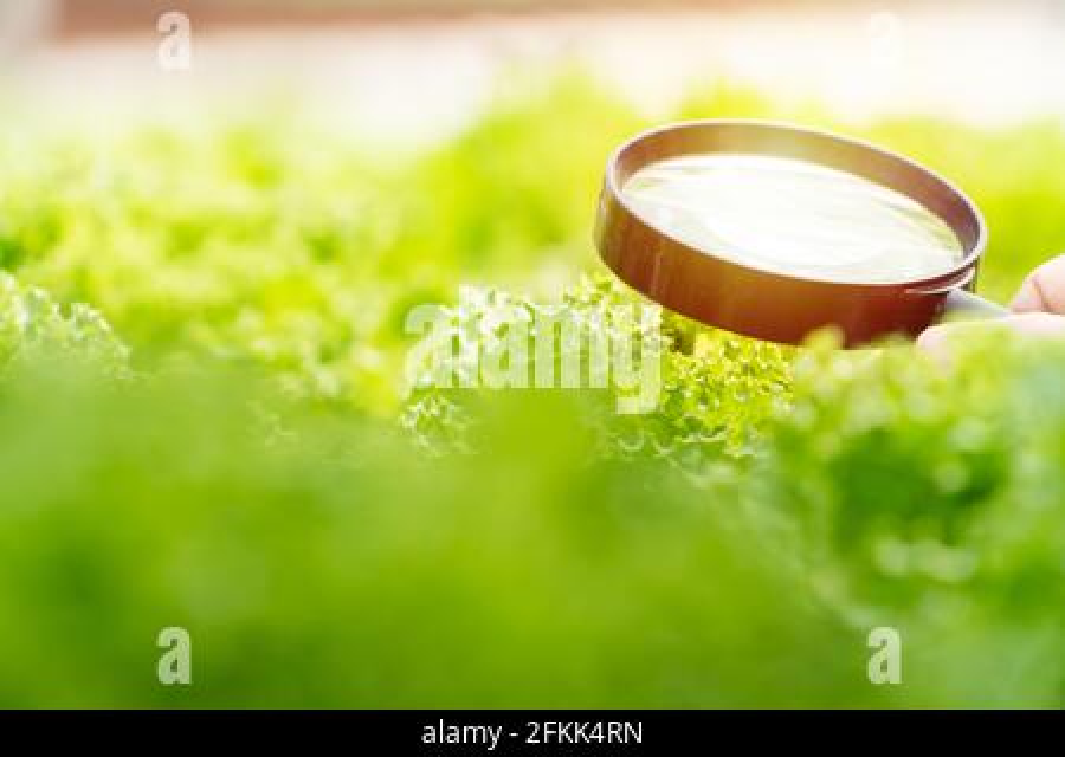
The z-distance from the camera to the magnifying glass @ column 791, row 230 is fifty-five centimetres.
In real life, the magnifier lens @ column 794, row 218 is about eight centimetres long.
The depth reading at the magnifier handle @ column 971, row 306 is fifty-two centimetres.
